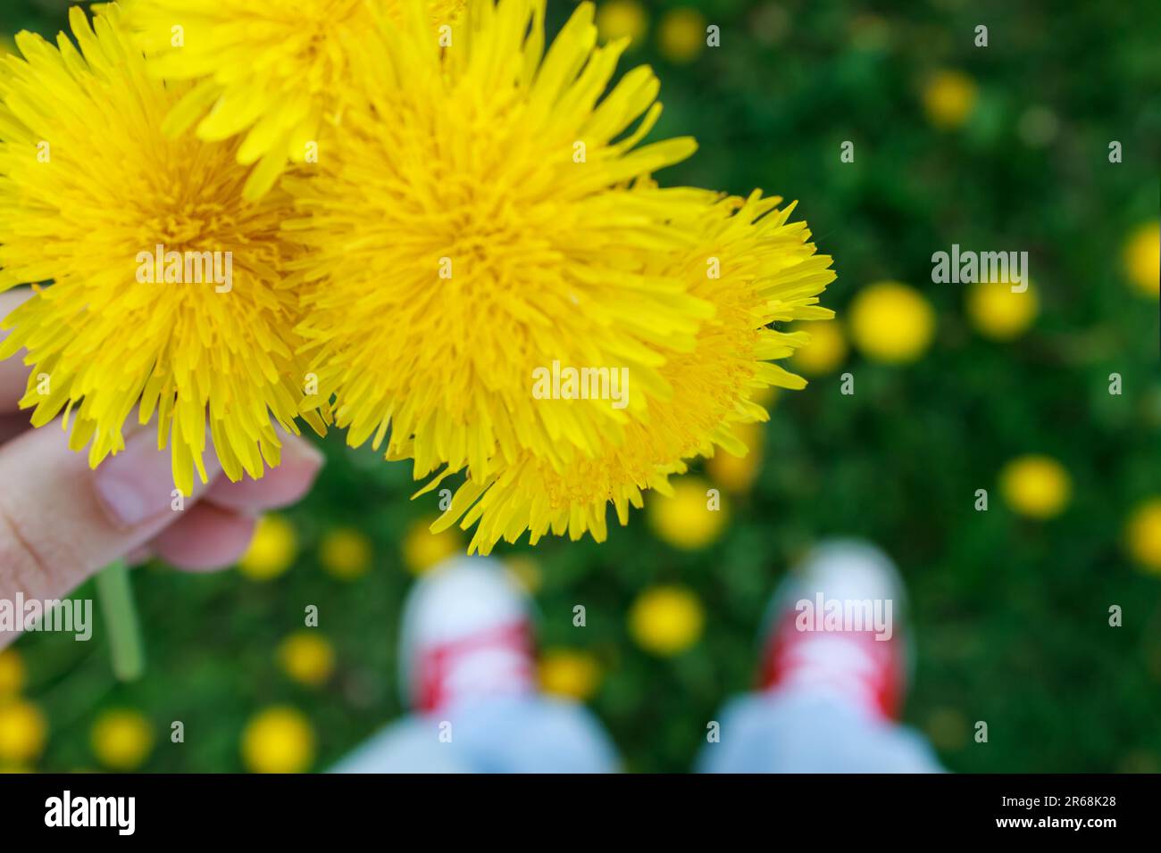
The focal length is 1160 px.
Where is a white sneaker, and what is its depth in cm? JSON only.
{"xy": [840, 630], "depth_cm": 83.2}
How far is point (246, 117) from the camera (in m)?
0.303
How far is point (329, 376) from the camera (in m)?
0.327
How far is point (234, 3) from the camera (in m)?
0.309
